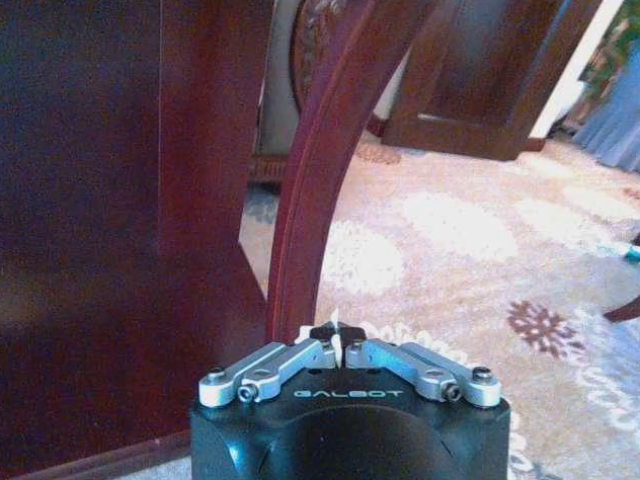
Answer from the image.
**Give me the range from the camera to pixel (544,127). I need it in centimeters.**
244.5 centimeters

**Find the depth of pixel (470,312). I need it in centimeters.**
108.8 centimeters

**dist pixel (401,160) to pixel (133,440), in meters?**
1.629 meters

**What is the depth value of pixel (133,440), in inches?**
22.1 inches

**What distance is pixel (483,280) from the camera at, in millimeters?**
1234 millimeters

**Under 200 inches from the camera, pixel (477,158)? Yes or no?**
yes

